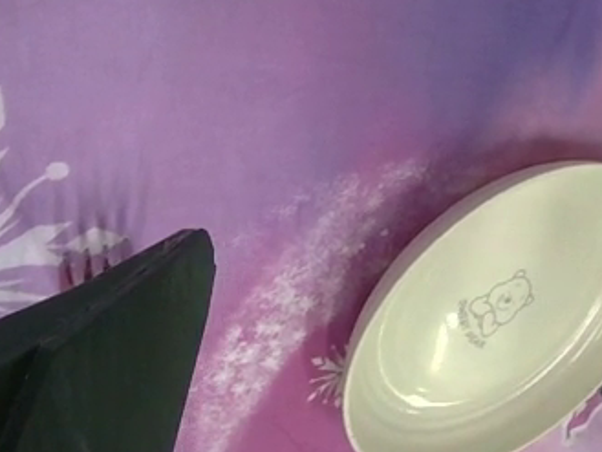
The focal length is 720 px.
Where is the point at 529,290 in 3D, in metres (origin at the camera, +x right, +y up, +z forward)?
(0.122, -0.035, 0.374)

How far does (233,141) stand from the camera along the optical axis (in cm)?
26.3

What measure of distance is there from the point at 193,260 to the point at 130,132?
0.116 metres

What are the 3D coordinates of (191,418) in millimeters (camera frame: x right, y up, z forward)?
(-46, -83, 333)

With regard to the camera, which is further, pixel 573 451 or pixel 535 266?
pixel 573 451

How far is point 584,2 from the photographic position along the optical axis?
0.281 meters

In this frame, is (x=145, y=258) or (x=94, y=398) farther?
(x=145, y=258)

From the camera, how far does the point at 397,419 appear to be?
384 millimetres

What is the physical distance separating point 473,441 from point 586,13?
0.251m

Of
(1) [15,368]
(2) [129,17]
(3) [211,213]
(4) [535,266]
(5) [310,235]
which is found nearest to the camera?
(1) [15,368]

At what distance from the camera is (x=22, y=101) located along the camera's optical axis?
0.748 feet

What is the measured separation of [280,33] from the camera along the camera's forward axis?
24.4 centimetres

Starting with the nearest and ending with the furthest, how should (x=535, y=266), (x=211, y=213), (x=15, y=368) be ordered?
(x=15, y=368), (x=211, y=213), (x=535, y=266)

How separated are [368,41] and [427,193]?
0.082 metres

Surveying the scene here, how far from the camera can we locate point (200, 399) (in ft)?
1.081

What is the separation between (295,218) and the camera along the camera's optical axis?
0.965ft

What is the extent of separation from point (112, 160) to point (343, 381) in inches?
5.55

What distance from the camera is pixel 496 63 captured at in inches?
11.15

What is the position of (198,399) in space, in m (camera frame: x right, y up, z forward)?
(-0.043, -0.075, 0.329)

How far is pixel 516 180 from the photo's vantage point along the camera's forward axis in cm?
29.7

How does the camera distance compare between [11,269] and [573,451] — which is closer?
[11,269]

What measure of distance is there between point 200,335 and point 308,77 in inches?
5.31

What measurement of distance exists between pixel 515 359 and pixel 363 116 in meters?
0.201
